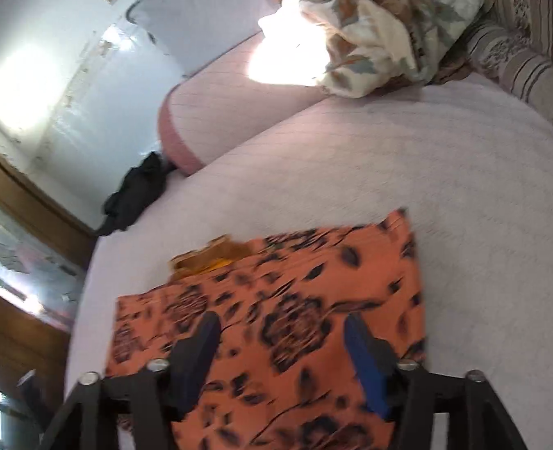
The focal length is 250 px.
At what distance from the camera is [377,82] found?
0.361 m

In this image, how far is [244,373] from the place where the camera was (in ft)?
0.616

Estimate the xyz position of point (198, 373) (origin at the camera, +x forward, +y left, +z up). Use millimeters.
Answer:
(81, 30, -56)

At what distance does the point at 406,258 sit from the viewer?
0.555ft

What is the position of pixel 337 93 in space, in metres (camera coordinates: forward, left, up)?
(0.424, -0.114, 0.251)

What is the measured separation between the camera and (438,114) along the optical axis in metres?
0.277

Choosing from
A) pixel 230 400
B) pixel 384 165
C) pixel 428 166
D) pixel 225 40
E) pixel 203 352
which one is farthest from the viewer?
pixel 225 40

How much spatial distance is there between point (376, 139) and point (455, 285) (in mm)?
226

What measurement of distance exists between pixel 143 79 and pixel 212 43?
35.4 cm

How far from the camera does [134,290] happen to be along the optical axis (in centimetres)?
44.4

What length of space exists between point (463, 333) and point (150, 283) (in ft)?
1.552

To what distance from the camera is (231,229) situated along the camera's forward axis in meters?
0.373

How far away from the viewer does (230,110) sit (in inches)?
22.91

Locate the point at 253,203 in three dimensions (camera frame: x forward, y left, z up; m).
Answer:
(0.381, 0.034, 0.032)

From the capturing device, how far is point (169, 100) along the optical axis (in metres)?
0.631

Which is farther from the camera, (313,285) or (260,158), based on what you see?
(260,158)

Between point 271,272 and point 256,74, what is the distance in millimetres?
499

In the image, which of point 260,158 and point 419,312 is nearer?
point 419,312

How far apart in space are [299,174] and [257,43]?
0.411m

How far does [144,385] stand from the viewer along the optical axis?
0.061 metres

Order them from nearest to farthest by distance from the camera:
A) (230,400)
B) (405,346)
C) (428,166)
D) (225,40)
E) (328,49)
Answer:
(405,346), (230,400), (428,166), (328,49), (225,40)

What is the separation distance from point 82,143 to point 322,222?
1.201 metres

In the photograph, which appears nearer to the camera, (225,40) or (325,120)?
(325,120)
